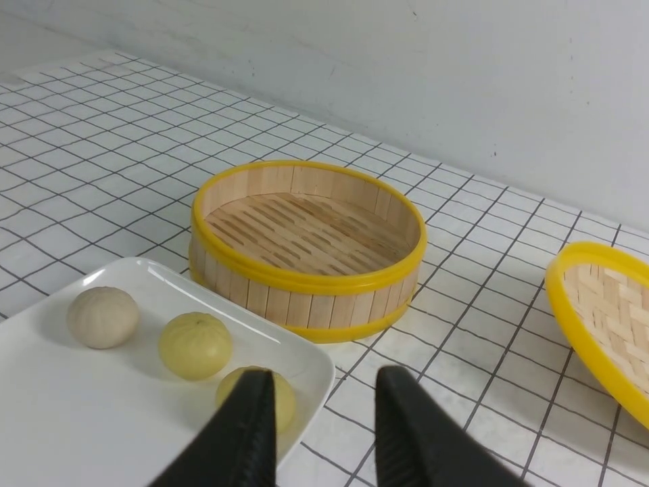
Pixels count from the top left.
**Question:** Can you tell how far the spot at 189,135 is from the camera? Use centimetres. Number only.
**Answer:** 86.6

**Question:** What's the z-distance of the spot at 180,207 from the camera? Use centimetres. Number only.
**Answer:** 69.5

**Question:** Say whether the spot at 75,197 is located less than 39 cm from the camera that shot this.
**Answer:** no

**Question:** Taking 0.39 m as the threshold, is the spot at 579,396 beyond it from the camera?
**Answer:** yes

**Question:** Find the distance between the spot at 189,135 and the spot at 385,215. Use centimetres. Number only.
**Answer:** 36.5

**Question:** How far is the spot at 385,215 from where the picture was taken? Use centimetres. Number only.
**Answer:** 63.4

